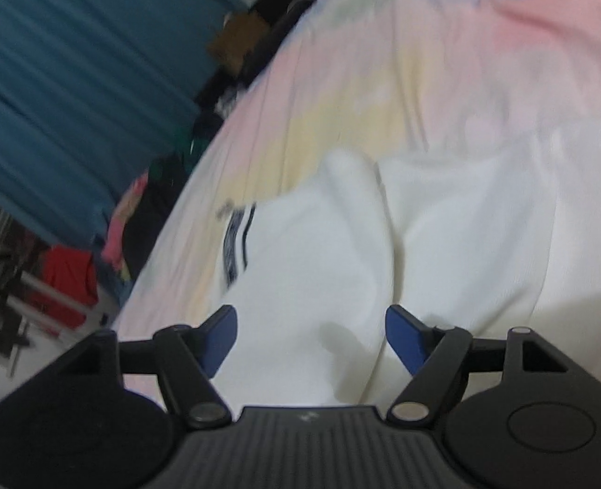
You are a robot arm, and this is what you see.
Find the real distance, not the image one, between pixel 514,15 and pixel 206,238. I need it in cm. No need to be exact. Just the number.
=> 52
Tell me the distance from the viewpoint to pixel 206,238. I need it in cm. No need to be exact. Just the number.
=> 53
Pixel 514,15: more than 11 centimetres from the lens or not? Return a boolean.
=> true
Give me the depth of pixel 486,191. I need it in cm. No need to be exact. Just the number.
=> 21
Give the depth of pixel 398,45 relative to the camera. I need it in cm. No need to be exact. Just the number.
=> 41
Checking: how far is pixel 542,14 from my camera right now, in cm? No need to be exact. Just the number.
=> 23
